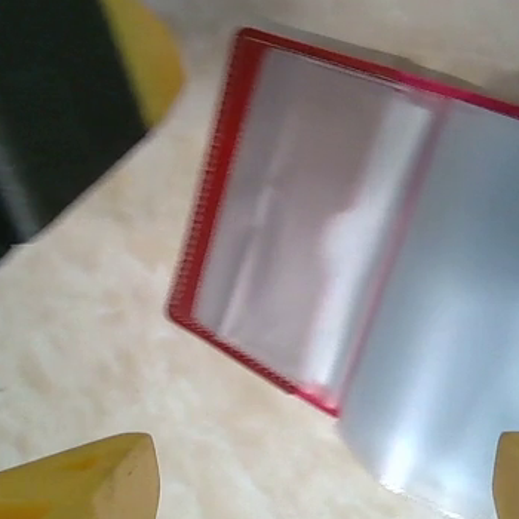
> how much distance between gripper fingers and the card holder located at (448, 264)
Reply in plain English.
The separation between the fingertips and the card holder located at (448, 264) measures 8 centimetres.
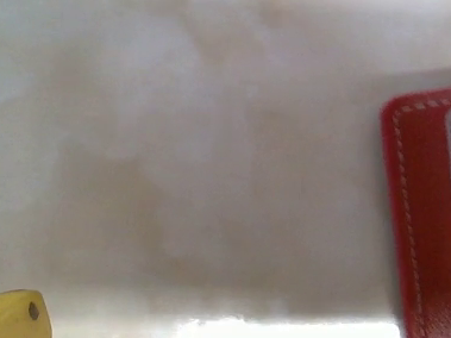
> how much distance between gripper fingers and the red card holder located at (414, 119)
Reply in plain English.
The separation between the fingertips and the red card holder located at (414, 119) measures 6 centimetres.
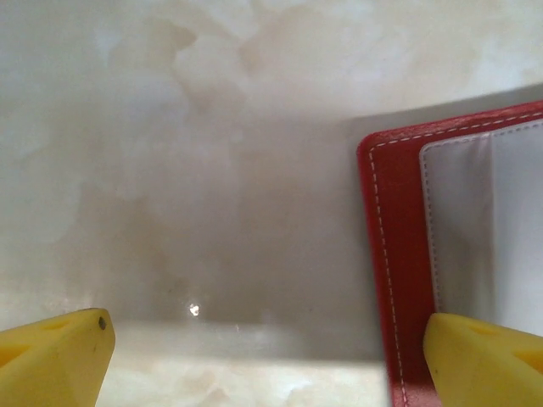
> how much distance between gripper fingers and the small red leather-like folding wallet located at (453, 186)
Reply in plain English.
The separation between the fingertips and the small red leather-like folding wallet located at (453, 186) measures 6 centimetres.
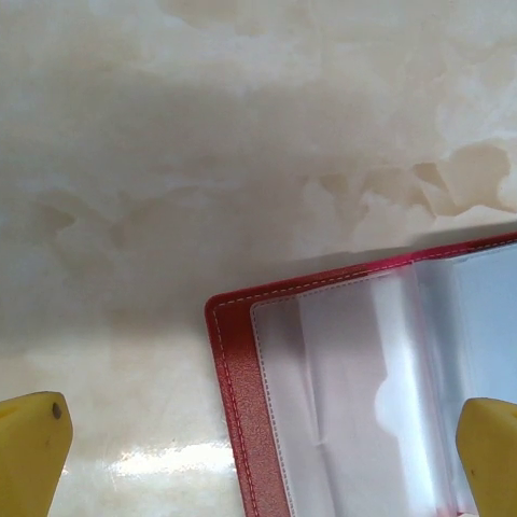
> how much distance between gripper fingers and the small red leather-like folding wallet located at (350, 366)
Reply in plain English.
The separation between the fingertips and the small red leather-like folding wallet located at (350, 366) measures 7 centimetres.
